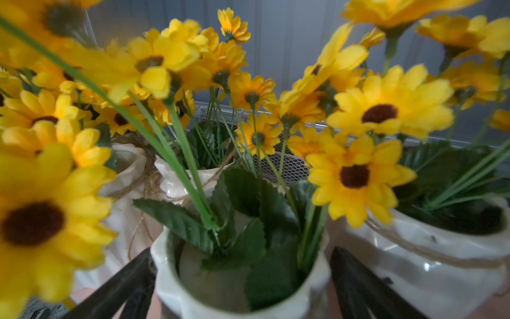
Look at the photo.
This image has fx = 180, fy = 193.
[request] Give the two-axis move, ignoring depth, that centers the gripper on the pot at (445,290).
[reply] 0.099 metres right / 0.009 metres down
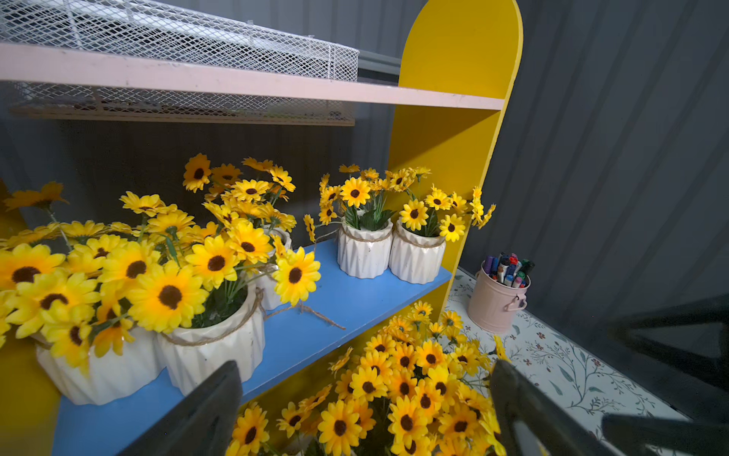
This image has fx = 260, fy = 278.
[request] Give the two-axis move, ignoring depth, that centers the gripper on the blue board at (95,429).
[reply] 0.228 metres left / 0.152 metres down
